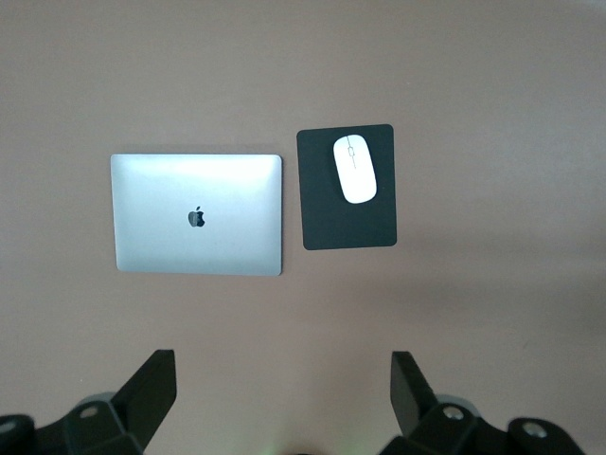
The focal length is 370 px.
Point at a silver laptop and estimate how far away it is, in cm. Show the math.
Pixel: (194, 213)
Endpoints: (114, 215), (280, 215)
Size in pixels = 280 - 114 = 166 px
Actual size ≈ 30.5 cm
Distance from the camera = focal length × actual size / size in pixels = 370 × 30.5 / 166 = 68.0 cm
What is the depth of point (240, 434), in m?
0.713
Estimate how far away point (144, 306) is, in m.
0.687
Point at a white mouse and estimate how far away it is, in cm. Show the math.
Pixel: (352, 155)
Endpoints: (347, 135), (363, 202)
Size in pixels = √((363 - 347)² + (202 - 135)²) = 69 px
Actual size ≈ 11.4 cm
Distance from the camera = focal length × actual size / size in pixels = 370 × 11.4 / 69 = 61.1 cm
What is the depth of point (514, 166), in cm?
61.8
